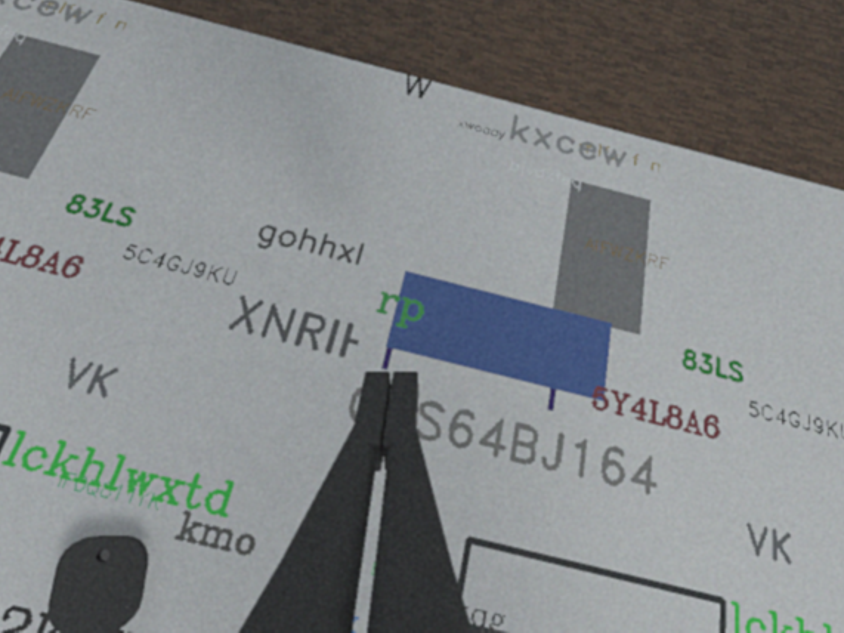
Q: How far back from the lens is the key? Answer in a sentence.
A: The distance from the camera to the key is 15.8 cm.
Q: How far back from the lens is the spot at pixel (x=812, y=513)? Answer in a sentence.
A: The distance from the camera to the spot at pixel (x=812, y=513) is 19.3 cm.
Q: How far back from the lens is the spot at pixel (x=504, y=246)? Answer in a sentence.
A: The distance from the camera to the spot at pixel (x=504, y=246) is 21.6 cm.
